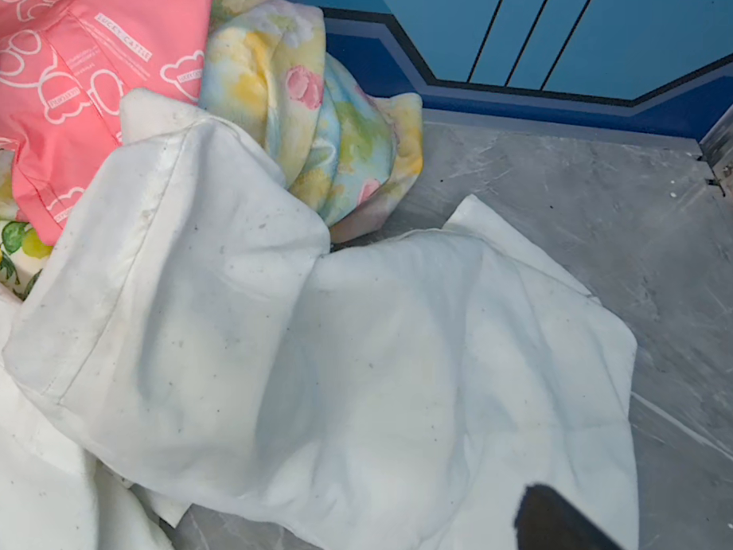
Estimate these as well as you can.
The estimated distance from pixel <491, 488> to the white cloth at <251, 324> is 17.1 cm.
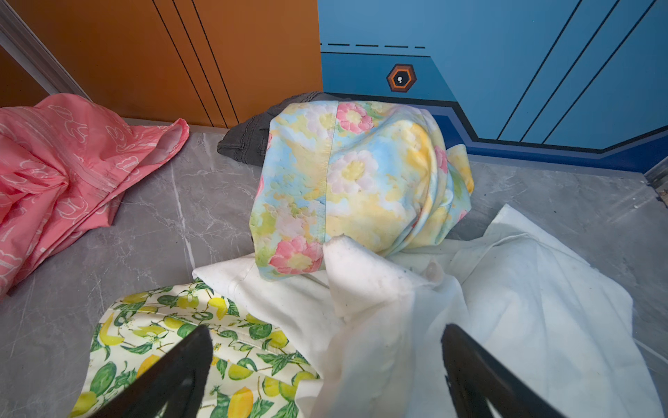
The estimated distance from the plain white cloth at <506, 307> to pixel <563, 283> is 14.1 cm.
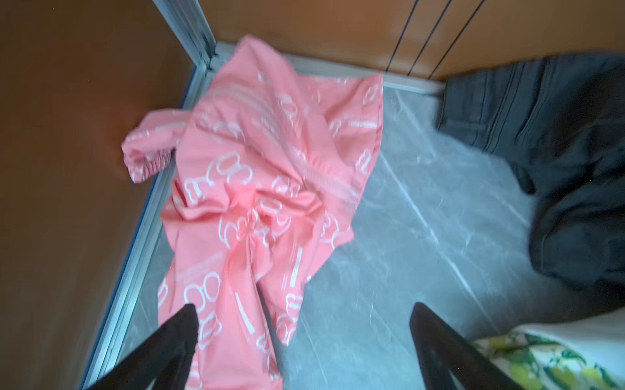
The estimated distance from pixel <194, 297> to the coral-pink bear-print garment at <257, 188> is 11.5 cm.
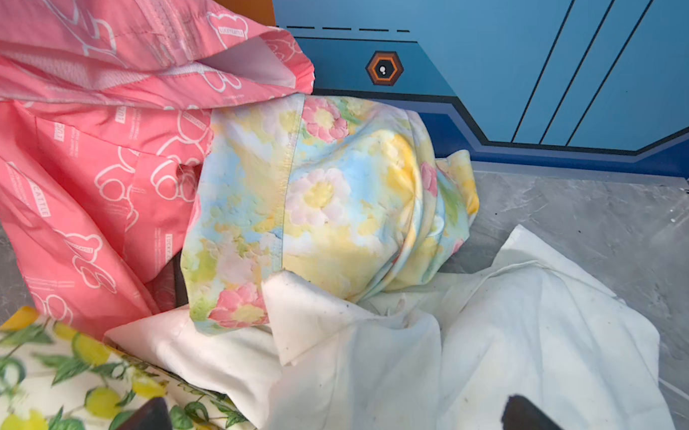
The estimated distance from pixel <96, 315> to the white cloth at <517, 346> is 35.4 cm.
